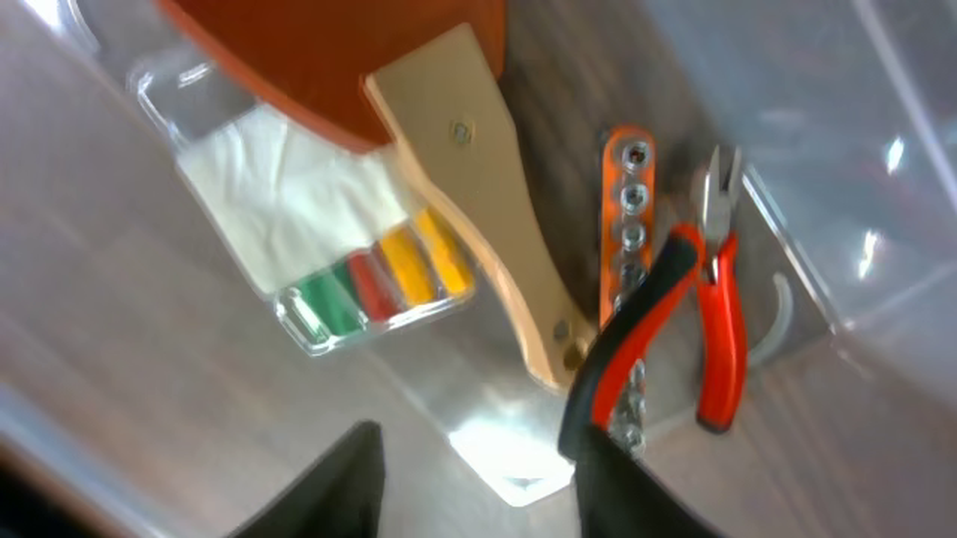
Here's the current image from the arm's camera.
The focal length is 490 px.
| fingertip move to the cutting pliers | Right 70 millimeters; up 10 millimeters; forward 69 millimeters. |
